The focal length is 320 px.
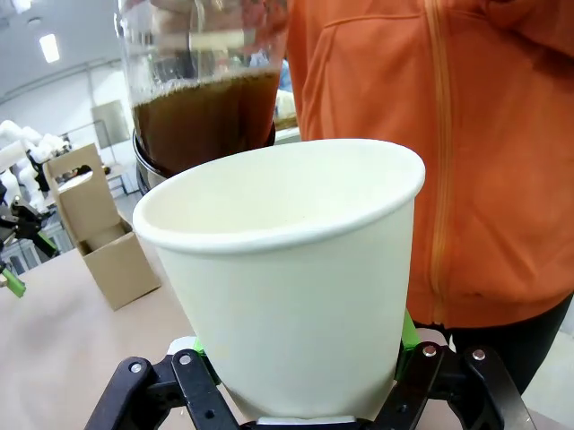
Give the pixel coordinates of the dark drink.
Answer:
(202, 117)

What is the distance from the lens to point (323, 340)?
7.6 centimetres

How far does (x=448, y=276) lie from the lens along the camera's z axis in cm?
25.2

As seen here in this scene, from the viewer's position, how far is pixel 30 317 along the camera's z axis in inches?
16.51

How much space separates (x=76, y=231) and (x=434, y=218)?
18.93 inches

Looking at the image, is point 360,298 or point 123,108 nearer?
point 360,298

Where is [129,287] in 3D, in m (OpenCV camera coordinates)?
(-0.221, 0.091, 0.417)

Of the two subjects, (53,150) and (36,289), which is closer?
(36,289)

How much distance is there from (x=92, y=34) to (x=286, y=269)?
510.3 cm

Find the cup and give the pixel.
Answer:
(296,279)

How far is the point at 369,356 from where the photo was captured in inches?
3.39

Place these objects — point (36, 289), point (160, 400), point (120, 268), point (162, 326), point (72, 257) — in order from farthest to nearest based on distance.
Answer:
point (72, 257) → point (36, 289) → point (120, 268) → point (162, 326) → point (160, 400)

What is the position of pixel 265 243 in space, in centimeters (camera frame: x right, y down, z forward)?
(-0.4, 0.4, 6.1)

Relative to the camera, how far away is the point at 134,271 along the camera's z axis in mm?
418

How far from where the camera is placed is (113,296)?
1.325 ft

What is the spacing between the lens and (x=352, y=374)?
3.39 inches

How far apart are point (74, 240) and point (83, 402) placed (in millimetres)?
246

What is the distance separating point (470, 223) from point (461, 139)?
0.215ft

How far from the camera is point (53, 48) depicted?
3.122 meters
